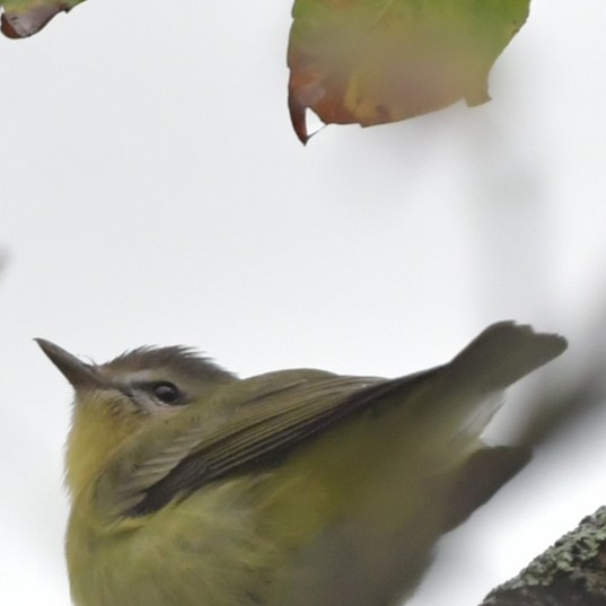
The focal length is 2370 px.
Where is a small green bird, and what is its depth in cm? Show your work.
Pixel: (275, 481)
Edge pixels: (68, 521), (527, 453)
Apparent size = √((527 - 68)² + (521 - 453)²) = 464 px
Real size ≈ 8.2 cm
Depth = focal length × real size / apparent size = 2370 × 8.2 / 464 = 41.9 cm
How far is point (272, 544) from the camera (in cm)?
41.7
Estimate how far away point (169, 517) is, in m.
0.437
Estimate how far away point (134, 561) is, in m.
0.438
